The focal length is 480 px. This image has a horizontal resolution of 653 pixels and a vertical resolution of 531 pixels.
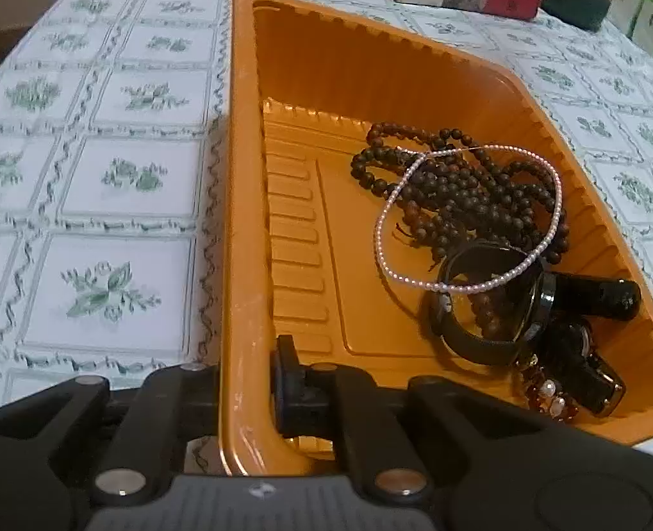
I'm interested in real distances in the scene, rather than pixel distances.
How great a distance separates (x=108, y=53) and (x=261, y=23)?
0.18m

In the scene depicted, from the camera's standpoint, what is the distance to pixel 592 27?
590mm

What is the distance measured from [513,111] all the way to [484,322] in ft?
0.48

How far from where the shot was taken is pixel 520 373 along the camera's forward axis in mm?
206

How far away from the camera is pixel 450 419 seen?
0.08 meters

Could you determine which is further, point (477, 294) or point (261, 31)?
point (261, 31)

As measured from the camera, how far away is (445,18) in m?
0.51

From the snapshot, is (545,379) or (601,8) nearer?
(545,379)

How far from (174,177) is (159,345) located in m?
0.11

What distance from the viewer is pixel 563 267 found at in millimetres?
225

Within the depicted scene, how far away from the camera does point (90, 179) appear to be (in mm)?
260

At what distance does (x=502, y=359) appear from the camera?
0.20 metres

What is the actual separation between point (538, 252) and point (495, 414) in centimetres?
13.8

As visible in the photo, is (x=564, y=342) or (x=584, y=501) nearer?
(x=584, y=501)

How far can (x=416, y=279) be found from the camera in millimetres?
240

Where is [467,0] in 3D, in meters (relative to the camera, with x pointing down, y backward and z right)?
(-0.334, -0.533, 0.194)

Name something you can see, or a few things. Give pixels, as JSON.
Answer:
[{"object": "thin pearl strand", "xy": [402, 233]}, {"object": "black band", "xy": [479, 342]}, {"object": "orange tray", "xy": [232, 220]}]

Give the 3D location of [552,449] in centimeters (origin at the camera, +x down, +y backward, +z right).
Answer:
(3.0, -6.7, 3.7)
